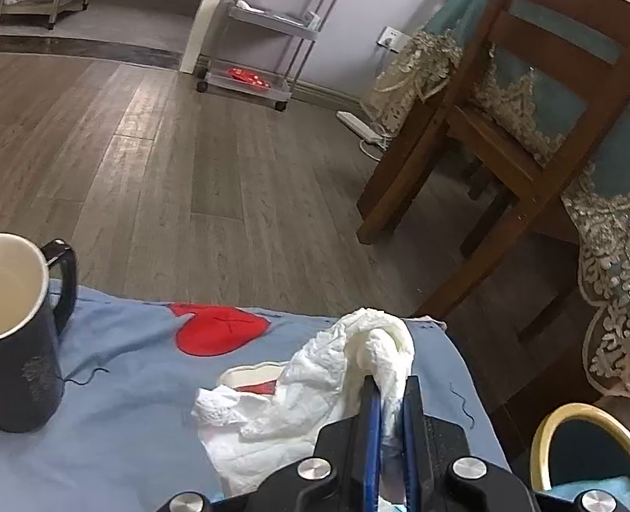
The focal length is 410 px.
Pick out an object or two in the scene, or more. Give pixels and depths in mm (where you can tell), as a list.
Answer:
- crumpled white tissue (329, 376): 115 mm
- bin (549, 435)
- wooden chair (529, 90): 606 mm

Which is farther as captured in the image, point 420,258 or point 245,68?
point 245,68

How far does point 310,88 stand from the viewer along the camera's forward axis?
1.612 m

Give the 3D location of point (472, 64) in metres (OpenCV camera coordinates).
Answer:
(0.303, -0.403, 0.733)

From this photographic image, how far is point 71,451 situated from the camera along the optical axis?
0.735ft

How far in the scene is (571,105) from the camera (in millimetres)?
518

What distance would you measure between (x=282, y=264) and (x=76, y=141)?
2.069 ft

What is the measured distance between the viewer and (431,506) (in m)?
0.064

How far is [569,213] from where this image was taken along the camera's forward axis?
53.5 centimetres

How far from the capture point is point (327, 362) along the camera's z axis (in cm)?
11.7

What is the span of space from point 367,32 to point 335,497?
1726mm

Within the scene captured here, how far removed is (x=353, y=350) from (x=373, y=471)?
4.4cm

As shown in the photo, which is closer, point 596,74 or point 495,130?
point 596,74

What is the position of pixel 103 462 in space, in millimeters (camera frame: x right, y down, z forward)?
(-154, 135, 230)

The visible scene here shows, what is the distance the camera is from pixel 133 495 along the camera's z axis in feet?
0.732

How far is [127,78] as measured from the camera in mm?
1235

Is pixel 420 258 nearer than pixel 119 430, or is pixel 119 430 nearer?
pixel 119 430

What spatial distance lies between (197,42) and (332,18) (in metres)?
0.523
